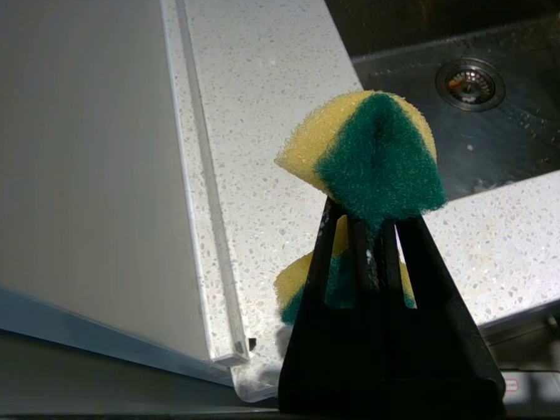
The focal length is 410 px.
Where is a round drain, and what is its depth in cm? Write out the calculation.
Location: (471, 88)
Opposite edges: (436, 84), (503, 84)
Apparent span = 503 − 436 = 67 px
Actual span ≈ 11.7 cm
Depth = focal length × actual span ÷ apparent span = 410 × 11.7 ÷ 67 = 71.6 cm
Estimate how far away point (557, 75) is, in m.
0.706
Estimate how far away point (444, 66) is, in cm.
71.8
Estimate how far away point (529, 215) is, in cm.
32.8
